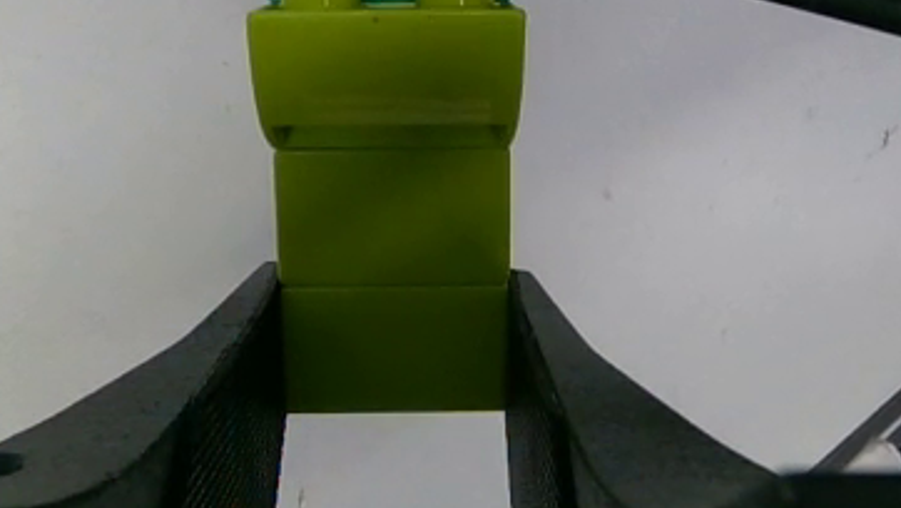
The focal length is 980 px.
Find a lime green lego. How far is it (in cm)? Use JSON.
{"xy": [387, 215], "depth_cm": 13.1}
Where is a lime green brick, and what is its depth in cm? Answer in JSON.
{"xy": [367, 349], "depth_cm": 13.6}
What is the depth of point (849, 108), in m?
0.396
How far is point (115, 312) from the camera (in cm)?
28.4
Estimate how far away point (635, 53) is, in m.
0.358
